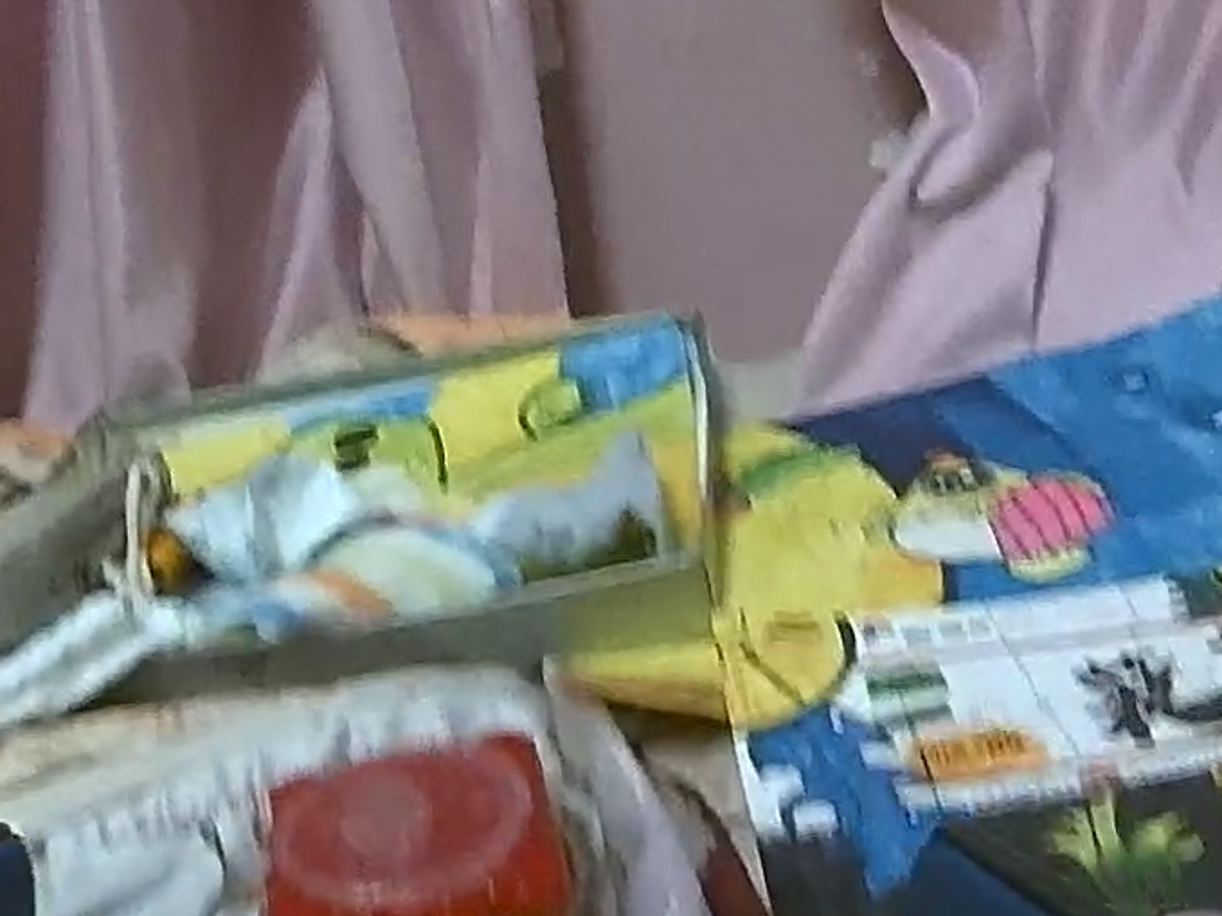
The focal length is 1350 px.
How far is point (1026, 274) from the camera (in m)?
0.618
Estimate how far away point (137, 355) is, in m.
0.764
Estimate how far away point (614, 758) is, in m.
0.450
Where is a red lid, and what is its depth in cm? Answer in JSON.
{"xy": [411, 852], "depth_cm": 36.1}
